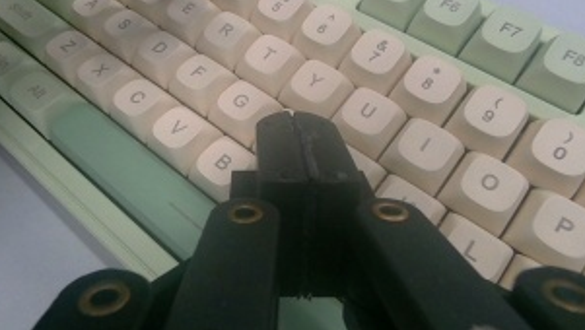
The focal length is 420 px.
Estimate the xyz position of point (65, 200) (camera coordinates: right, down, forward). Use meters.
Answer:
(-0.071, 0.011, 0.126)

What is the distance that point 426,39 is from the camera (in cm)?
14.0

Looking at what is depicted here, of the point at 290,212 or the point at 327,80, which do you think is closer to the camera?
the point at 290,212

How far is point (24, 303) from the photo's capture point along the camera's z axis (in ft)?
0.429

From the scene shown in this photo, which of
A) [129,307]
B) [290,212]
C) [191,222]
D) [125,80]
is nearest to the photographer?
[129,307]

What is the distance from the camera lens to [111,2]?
0.152m

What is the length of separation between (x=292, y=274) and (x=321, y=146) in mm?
24

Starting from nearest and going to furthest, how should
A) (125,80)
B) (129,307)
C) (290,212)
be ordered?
(129,307) → (290,212) → (125,80)

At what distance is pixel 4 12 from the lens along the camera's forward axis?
0.151 meters

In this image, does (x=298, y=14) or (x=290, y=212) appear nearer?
(x=290, y=212)

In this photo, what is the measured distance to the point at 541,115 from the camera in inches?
4.98

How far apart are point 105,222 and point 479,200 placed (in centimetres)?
10.3

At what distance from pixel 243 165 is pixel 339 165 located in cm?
5.1

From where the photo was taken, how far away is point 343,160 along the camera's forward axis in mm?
74

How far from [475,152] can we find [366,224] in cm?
6.8

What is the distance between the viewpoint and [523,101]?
0.120 meters

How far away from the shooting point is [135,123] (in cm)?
12.8

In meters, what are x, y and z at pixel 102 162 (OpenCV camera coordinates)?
(-0.058, -0.001, 0.124)

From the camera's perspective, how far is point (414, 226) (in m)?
0.068

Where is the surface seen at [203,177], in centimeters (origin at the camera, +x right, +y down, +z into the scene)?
(-2.5, 0.4, 11.8)

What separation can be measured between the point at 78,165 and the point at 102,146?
11mm

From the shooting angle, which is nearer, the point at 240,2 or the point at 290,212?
the point at 290,212

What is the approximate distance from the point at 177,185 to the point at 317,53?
0.202ft
